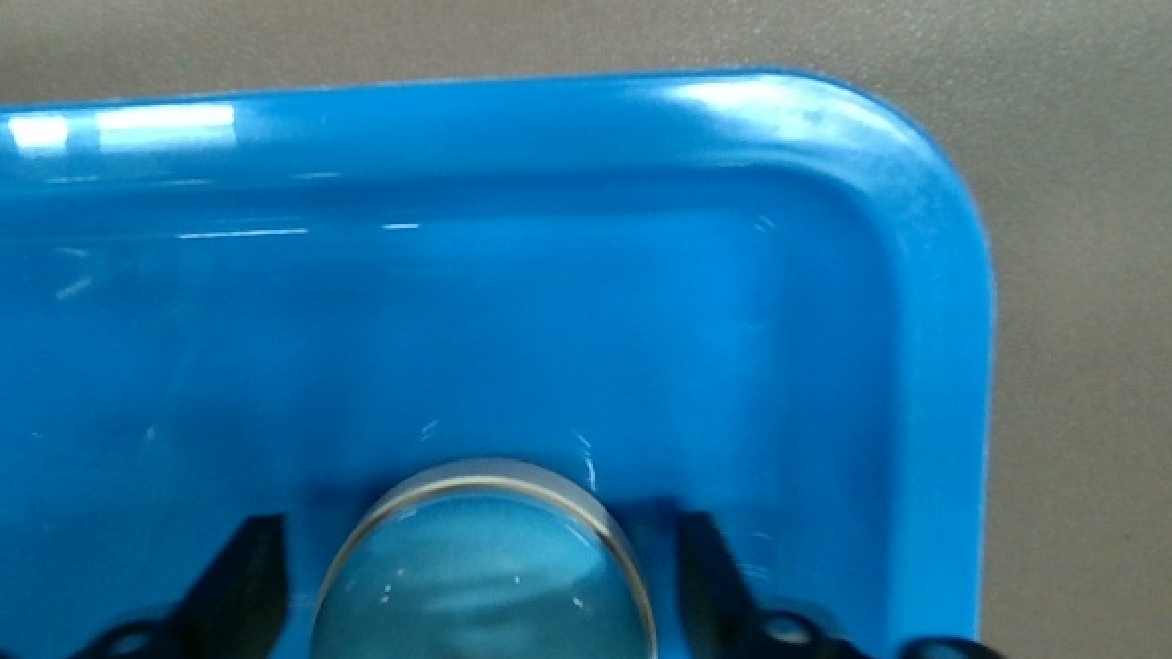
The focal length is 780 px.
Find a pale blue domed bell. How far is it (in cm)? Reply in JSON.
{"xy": [483, 581], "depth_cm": 12.2}
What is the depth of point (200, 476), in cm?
15.8
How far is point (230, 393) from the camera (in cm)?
15.4
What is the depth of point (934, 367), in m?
0.116
